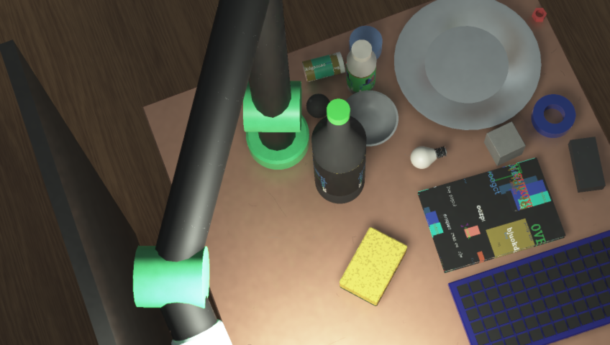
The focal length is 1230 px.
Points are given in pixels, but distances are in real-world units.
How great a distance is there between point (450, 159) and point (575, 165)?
7.36 inches

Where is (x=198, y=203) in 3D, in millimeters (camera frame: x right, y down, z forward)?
(-122, 35, 1411)

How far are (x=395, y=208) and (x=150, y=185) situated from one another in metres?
0.834

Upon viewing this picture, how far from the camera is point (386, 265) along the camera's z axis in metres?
1.799

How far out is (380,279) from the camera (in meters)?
1.793

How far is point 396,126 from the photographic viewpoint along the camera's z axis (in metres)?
1.868

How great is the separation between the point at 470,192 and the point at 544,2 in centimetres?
93.6

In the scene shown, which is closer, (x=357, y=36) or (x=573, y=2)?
(x=357, y=36)

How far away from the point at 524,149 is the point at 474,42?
189 millimetres

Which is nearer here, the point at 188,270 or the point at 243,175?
the point at 188,270

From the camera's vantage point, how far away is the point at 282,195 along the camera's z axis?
1.870 m

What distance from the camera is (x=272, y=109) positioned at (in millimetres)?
1699

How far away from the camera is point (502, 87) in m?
1.907

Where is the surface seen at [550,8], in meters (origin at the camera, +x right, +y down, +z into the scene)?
(0.528, -0.352, 2.648)

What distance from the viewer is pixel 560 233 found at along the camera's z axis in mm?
1825

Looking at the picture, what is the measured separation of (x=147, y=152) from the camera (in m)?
2.578

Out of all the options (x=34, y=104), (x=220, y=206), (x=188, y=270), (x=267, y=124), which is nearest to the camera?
(x=188, y=270)

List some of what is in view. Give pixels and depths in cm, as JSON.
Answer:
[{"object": "ball", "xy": [317, 105], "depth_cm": 187.3}, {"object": "bulb", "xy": [426, 156], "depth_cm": 184.7}]
